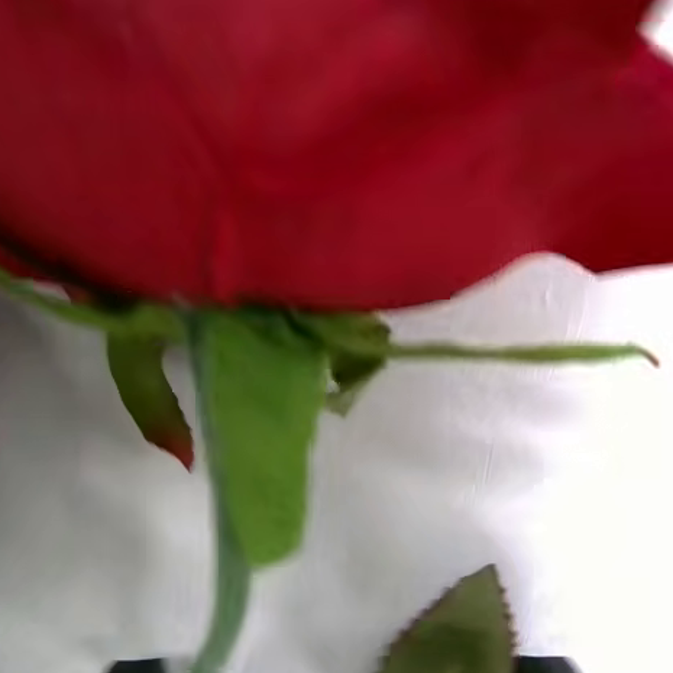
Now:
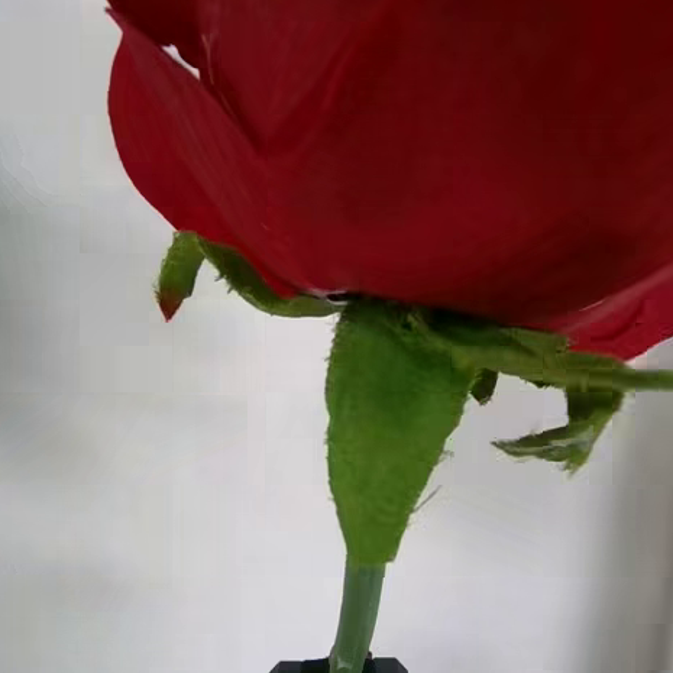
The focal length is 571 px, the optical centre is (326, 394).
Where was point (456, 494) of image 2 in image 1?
out of view
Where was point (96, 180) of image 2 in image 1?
out of view
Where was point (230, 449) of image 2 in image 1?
out of view
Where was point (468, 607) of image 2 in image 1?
out of view
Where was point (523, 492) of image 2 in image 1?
out of view
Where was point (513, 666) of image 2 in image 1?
out of view
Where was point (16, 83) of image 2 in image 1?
out of view
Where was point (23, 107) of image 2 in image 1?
out of view
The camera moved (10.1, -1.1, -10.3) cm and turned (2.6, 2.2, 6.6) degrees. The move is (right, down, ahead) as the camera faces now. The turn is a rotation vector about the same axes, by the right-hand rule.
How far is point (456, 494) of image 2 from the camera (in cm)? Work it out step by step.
Match in image 1: out of view, so can't triangulate
Estimated depth ≈ 21.3 cm
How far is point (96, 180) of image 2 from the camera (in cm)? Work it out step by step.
Match in image 1: out of view, so can't triangulate
Estimated depth ≈ 19.2 cm
